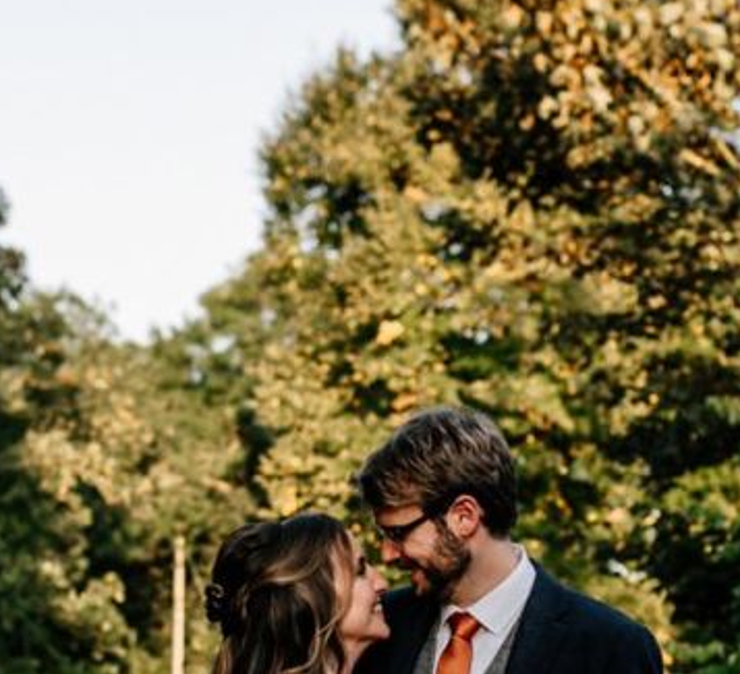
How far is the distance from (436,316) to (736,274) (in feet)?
22.1

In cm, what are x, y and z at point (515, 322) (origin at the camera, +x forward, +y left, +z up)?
(2810, -222, 22)

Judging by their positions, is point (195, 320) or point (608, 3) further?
point (195, 320)

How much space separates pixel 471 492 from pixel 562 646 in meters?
0.39

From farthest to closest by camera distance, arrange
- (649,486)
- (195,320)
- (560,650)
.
(195,320)
(649,486)
(560,650)

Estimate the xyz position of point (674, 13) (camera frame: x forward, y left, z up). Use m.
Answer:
(19.87, -3.29, 3.49)

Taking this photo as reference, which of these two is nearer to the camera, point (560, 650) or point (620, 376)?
point (560, 650)

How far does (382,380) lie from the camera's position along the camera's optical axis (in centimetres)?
3120

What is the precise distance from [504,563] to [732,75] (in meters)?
18.2

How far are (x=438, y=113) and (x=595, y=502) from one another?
729 centimetres

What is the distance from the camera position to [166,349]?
2048 inches

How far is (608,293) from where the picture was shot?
27.0 meters

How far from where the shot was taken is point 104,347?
42.9 m

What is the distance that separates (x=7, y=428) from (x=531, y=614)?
36.0 metres

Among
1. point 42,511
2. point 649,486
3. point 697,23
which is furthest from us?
point 42,511

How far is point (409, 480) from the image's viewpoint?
161 inches

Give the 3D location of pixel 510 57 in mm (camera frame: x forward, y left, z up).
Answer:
(27956, -2140, 4246)

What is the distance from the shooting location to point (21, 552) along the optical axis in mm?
36426

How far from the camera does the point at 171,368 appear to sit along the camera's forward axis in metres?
51.1

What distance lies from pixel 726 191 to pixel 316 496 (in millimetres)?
9856

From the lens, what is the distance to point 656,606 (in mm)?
28475

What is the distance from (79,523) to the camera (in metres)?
39.6
